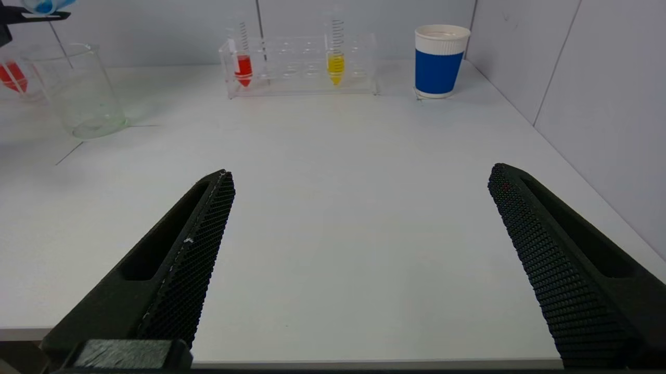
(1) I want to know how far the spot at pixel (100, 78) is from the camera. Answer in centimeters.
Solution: 42.0cm
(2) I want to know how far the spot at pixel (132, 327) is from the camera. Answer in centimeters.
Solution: 6.6cm
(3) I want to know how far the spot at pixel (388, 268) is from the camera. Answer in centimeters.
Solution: 26.0cm
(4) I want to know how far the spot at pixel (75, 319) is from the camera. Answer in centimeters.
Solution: 6.7cm
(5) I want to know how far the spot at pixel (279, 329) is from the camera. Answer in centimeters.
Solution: 22.3cm
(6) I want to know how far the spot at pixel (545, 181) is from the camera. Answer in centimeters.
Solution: 34.2cm
